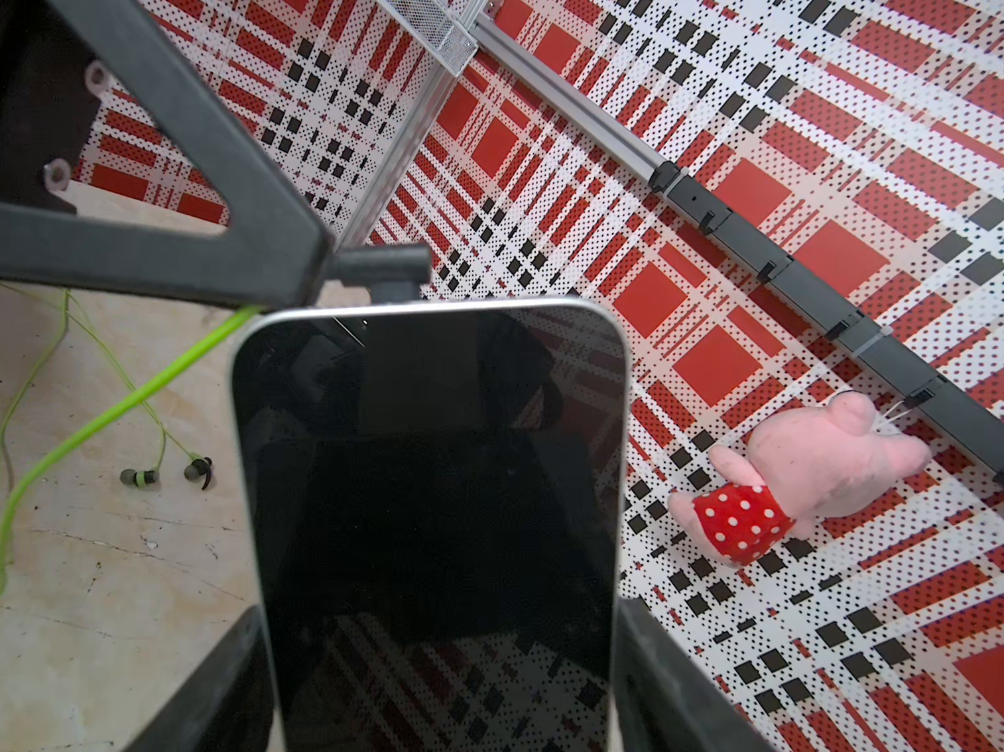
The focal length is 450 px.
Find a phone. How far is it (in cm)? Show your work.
Location: (432, 423)
Opposite edges: (254, 546), (617, 546)
Size in pixels = 617 − 254 = 363 px
Real size ≈ 6.8 cm
Depth = focal length × real size / size in pixels = 450 × 6.8 / 363 = 8.4 cm
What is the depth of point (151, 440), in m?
0.410
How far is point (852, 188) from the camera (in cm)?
46.7
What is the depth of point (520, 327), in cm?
7.8
